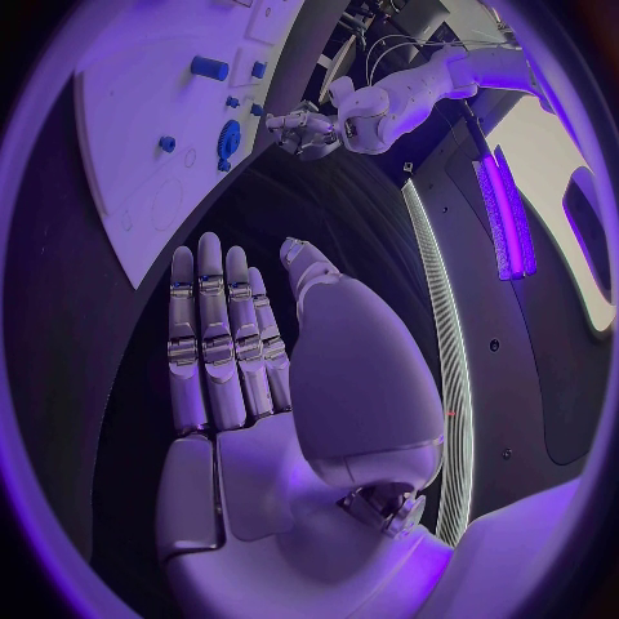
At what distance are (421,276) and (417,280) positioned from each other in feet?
0.530

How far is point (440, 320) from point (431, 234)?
32.57 inches

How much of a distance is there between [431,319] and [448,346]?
0.247 metres

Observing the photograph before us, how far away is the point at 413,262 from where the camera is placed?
56.01 inches

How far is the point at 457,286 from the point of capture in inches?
46.53

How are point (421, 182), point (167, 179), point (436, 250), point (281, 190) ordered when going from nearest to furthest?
point (167, 179)
point (281, 190)
point (436, 250)
point (421, 182)

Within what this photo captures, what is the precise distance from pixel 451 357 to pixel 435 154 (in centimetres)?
220.7

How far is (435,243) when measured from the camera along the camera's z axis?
1.487 m

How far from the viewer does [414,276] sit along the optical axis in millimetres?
1331

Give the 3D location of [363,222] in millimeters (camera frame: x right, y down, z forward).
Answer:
(398, -469, 1089)

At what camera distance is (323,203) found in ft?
2.957

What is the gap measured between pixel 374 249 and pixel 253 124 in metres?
0.944

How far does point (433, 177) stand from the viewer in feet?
5.377

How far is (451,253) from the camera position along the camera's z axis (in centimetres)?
128.9

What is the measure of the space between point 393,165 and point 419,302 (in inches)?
72.86

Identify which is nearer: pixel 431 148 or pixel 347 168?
pixel 347 168

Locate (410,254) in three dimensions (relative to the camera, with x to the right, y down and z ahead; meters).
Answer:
(1.008, -0.411, 1.443)

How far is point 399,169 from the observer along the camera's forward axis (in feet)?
6.691

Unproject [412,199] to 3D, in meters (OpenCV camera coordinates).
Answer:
(1.478, -1.205, 1.945)

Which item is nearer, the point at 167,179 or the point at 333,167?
the point at 167,179

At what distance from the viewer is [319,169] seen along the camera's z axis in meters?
1.023

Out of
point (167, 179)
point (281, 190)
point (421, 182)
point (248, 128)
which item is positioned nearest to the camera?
point (167, 179)

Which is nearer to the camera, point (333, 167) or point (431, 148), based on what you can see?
point (333, 167)
